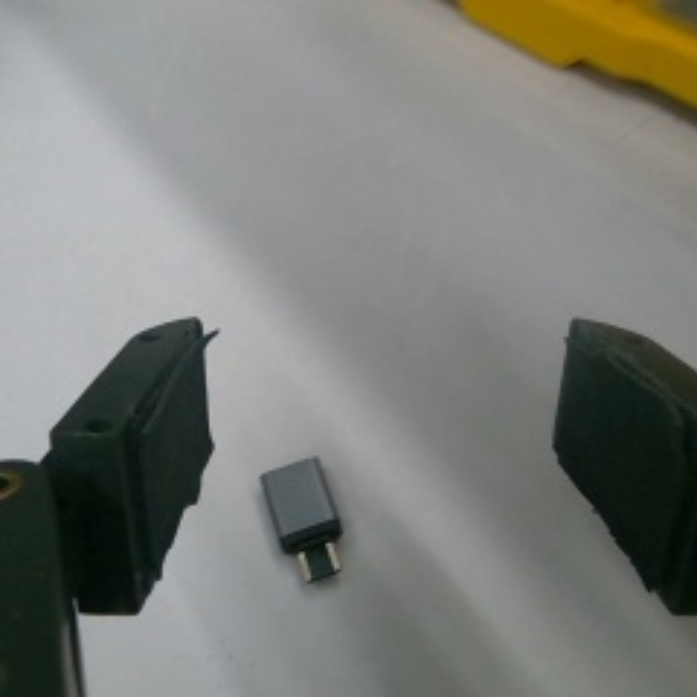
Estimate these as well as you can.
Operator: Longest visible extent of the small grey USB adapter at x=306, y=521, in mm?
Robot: 26
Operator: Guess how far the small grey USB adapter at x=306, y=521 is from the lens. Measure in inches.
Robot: 5.5
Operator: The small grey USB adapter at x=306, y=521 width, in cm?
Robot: 1.4
